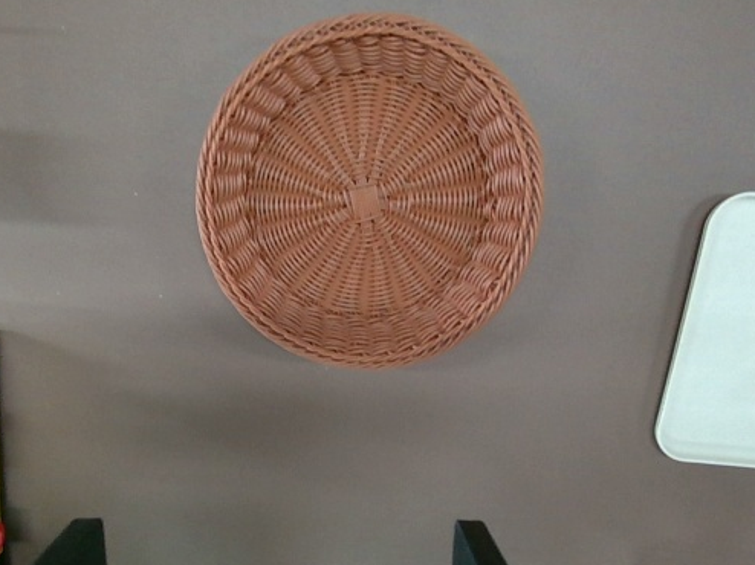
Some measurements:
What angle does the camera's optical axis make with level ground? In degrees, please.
81°
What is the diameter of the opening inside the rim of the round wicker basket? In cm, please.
27 cm
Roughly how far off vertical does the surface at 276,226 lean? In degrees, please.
87°
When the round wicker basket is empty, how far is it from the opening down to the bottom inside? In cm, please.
5 cm
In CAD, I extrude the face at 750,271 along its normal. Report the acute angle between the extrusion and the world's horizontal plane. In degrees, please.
89°
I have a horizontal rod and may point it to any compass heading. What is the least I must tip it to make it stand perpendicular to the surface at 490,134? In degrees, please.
27°
